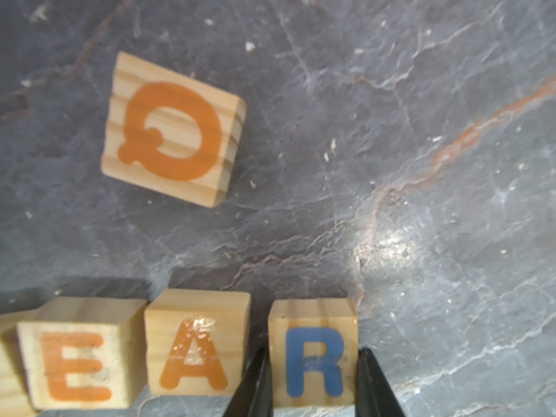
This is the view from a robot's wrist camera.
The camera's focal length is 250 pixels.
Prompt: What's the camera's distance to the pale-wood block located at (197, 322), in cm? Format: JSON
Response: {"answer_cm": 7.9}

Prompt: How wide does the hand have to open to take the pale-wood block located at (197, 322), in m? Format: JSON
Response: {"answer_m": 0.031}

